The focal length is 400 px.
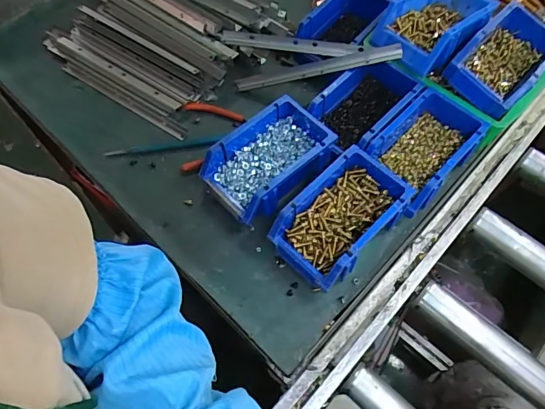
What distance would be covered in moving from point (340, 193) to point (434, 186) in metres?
0.116

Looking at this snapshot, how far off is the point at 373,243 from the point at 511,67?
32.5 cm

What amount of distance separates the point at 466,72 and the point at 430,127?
8.5cm

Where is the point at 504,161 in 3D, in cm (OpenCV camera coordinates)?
(35.6, -6.5, 58.5)

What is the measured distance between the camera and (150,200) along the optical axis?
56.4 centimetres

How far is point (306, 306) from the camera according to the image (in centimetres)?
48.8

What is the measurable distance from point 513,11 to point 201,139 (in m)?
0.482

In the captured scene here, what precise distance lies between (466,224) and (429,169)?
112mm

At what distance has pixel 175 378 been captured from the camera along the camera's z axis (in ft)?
0.916

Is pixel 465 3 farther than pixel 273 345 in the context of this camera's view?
Yes

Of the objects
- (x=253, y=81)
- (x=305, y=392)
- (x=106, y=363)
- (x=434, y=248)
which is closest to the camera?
(x=106, y=363)

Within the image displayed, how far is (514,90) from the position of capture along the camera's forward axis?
0.500 meters

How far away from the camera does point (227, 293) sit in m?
0.495

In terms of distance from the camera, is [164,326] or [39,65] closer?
[164,326]

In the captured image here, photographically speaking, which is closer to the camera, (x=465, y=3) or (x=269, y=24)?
(x=465, y=3)

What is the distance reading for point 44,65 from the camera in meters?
0.696

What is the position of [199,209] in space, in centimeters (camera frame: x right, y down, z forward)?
(-9.9, 0.7, 55.3)

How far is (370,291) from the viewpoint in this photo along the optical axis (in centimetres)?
50.3

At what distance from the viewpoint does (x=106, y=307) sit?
291 millimetres

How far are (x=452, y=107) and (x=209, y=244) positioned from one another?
38.1 cm

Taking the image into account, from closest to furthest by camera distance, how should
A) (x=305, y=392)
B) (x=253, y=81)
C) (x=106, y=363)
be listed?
(x=106, y=363)
(x=305, y=392)
(x=253, y=81)

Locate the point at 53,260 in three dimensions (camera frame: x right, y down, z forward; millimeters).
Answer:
(-133, 34, 252)

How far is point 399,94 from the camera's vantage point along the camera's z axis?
57.3 cm
